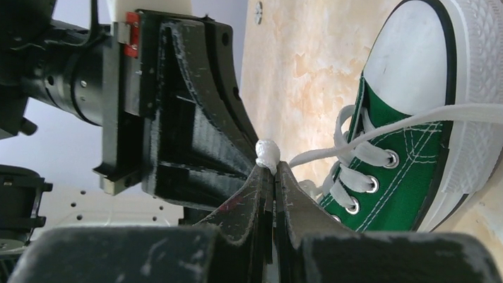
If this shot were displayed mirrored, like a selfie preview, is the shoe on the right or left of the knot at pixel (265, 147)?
left
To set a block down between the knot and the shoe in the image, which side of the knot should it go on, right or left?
right
